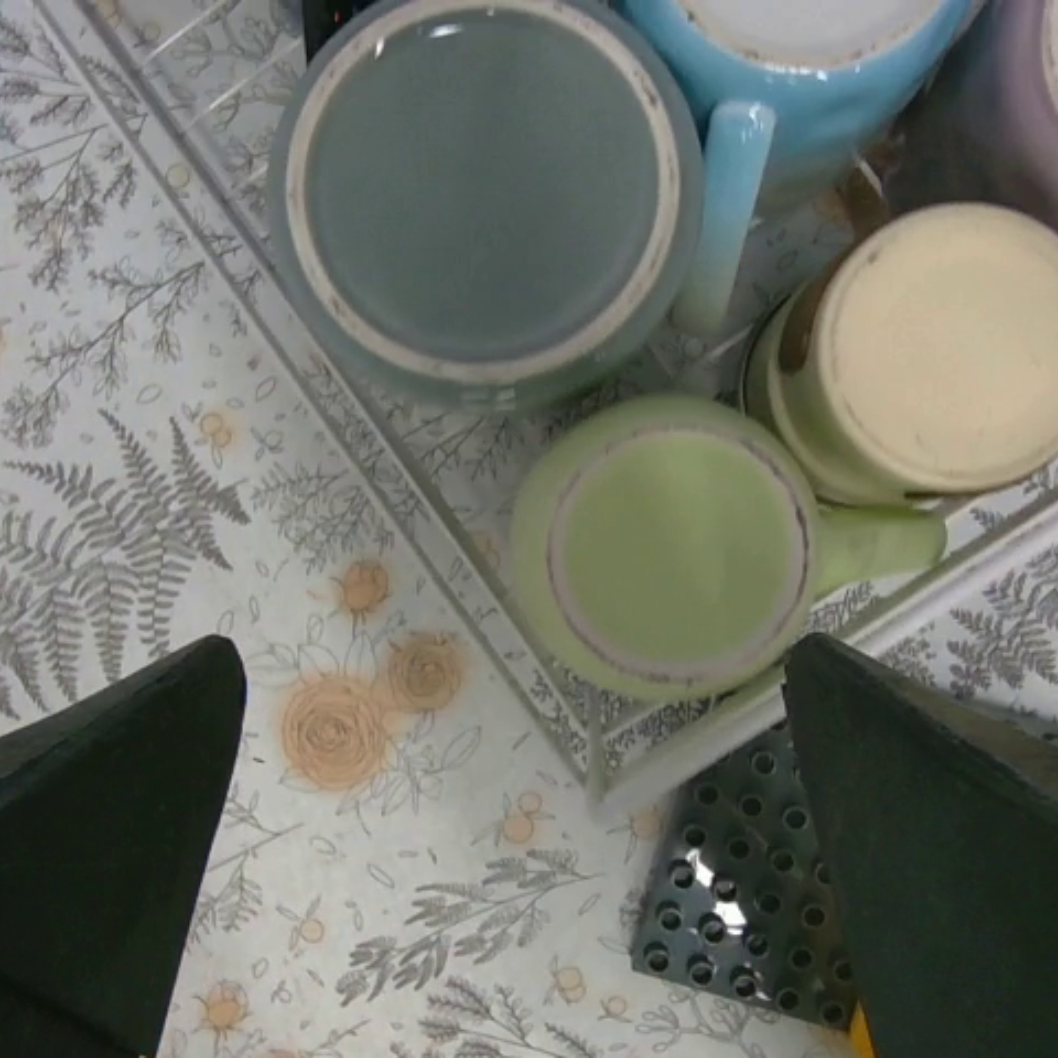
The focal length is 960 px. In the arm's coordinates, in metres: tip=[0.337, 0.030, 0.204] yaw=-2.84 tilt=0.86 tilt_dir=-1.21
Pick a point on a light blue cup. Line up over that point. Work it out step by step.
Light blue cup: pixel (799, 71)
Spot straight below the gripper: (537, 618)
Error right in the picture ≈ 0.058 m
Error up in the picture ≈ 0.119 m
Picture right, in the arm's axes = (cos(yaw), sin(yaw)) = (cos(-2.84), sin(-2.84)) = (-0.955, -0.297)
Picture up, in the arm's axes = (-sin(yaw), cos(yaw)) = (0.297, -0.955)
Move = error right × picture right + error up × picture up = 0.058 × (-0.955, -0.297) + 0.119 × (0.297, -0.955) = (-0.020, -0.131) m
New position = tip + move = (0.337, 0.030) + (-0.020, -0.131) = (0.317, -0.101) m
Distance to move = √((-0.020)² + (-0.131)²) = 0.133 m
Already lined up (within 0.02 m)? 0.133 ≥ 0.02, so no
